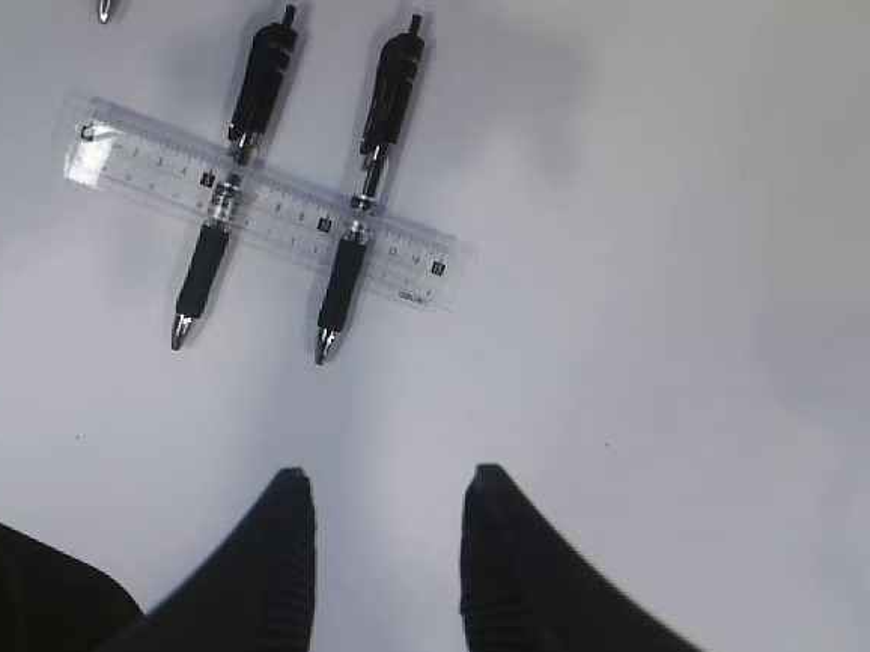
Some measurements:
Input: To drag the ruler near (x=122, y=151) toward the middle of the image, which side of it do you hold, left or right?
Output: right
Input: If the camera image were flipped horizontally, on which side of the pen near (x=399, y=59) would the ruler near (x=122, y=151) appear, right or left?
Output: right
